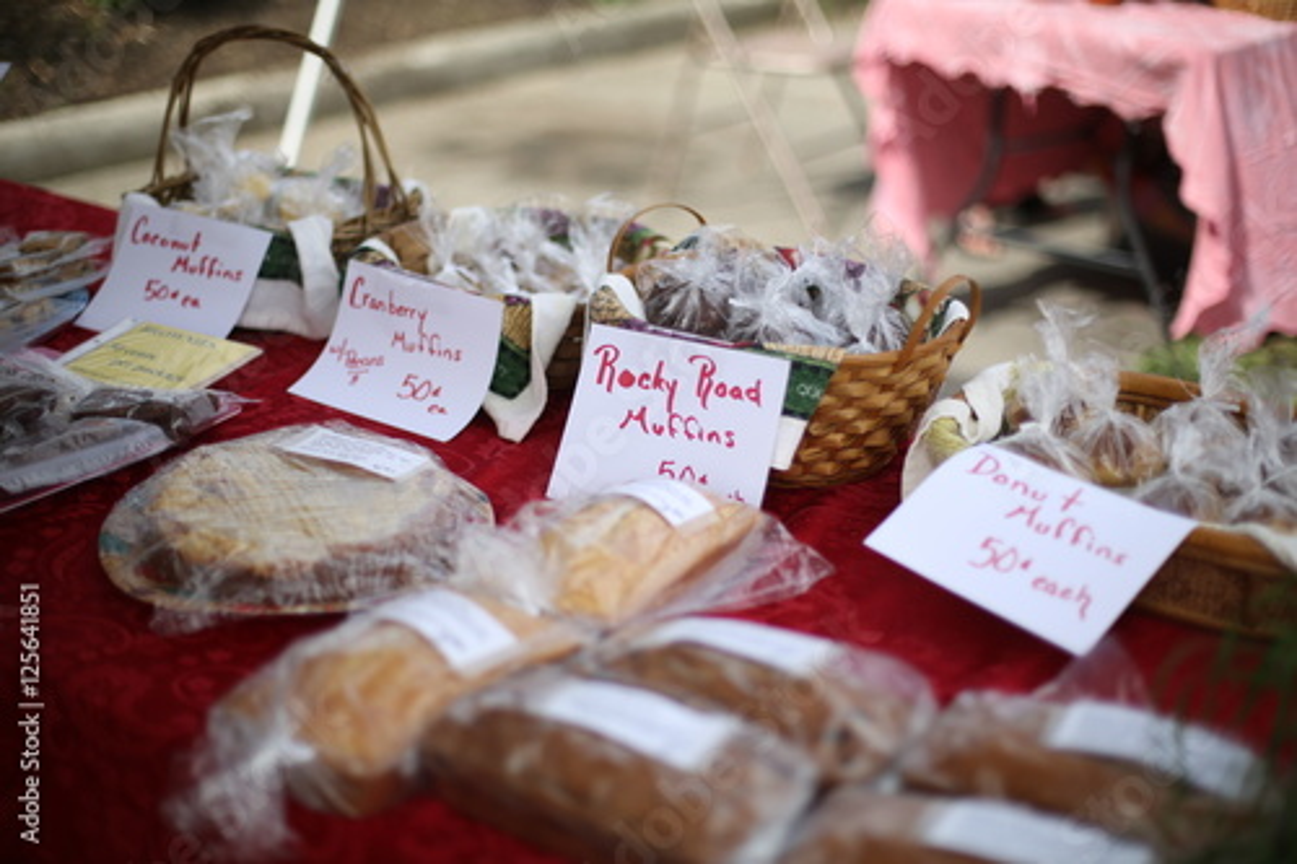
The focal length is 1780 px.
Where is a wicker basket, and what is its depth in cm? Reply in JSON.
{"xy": [872, 393], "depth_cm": 112.9}
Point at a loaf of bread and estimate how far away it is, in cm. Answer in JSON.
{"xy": [616, 771], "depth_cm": 85.3}
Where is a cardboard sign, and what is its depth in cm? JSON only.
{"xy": [1031, 543], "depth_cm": 103.6}
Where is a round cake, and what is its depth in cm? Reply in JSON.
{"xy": [289, 525], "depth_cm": 107.1}
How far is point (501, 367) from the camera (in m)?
1.27
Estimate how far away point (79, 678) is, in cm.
100.4
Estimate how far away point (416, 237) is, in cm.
140.5
